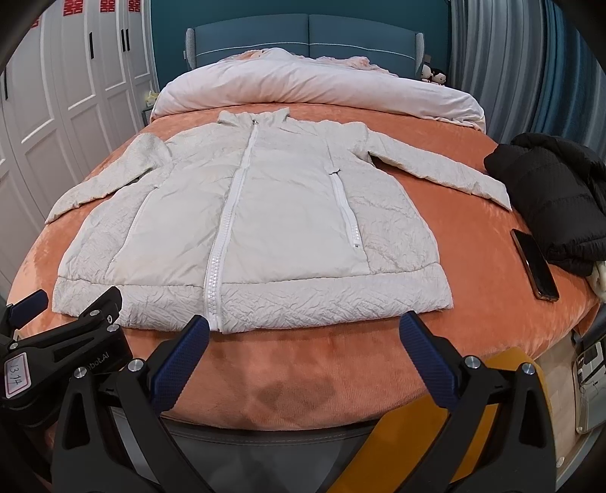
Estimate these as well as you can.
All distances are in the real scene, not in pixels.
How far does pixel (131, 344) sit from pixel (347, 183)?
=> Around 36.2 cm.
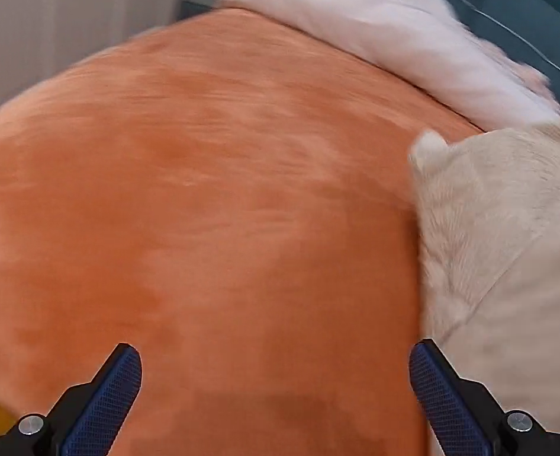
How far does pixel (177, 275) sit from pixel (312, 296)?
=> Around 12.8 cm.
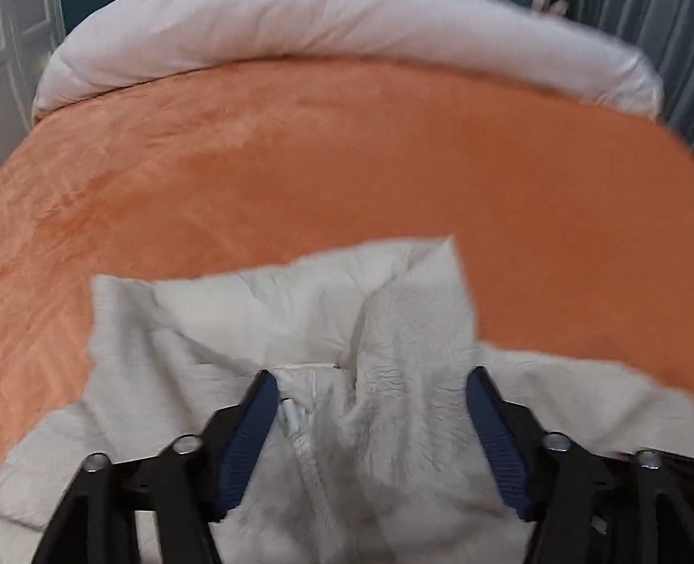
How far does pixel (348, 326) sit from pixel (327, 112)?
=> Around 33.1 cm.
